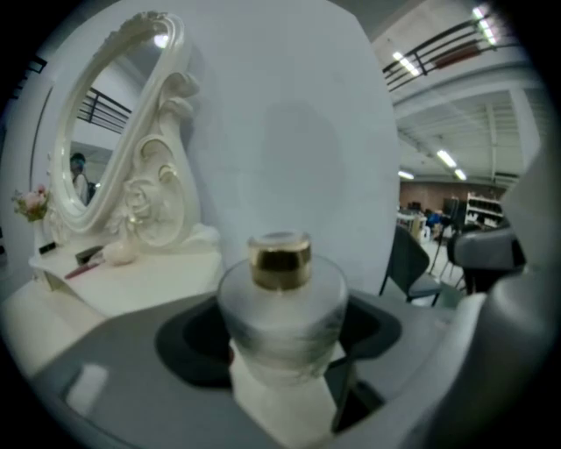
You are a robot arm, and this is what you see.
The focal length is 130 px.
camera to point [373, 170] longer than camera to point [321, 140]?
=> Yep.
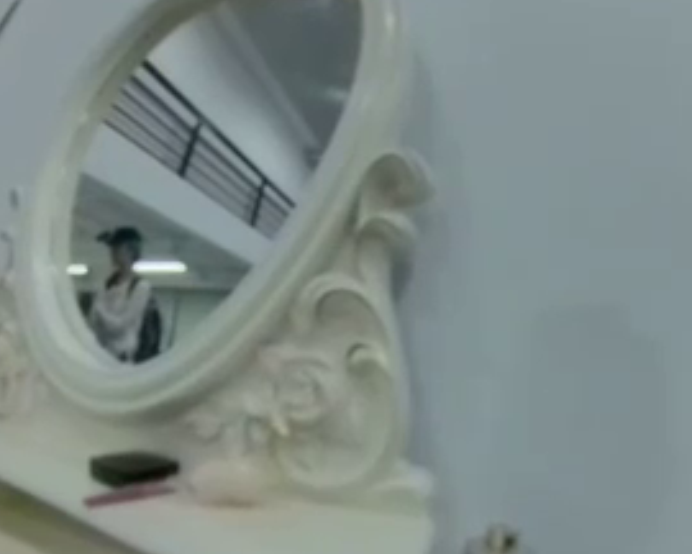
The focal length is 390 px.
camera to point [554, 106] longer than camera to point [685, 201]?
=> Yep.
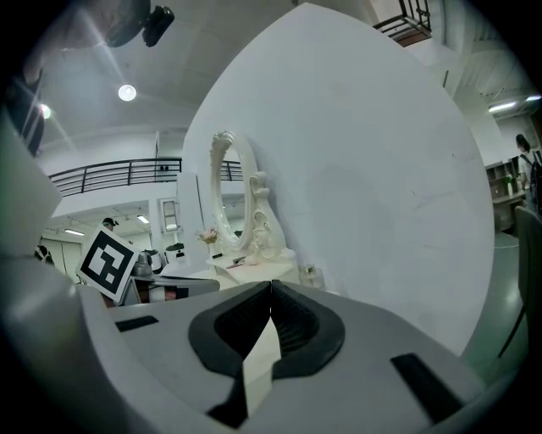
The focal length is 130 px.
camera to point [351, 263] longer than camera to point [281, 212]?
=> Nope.
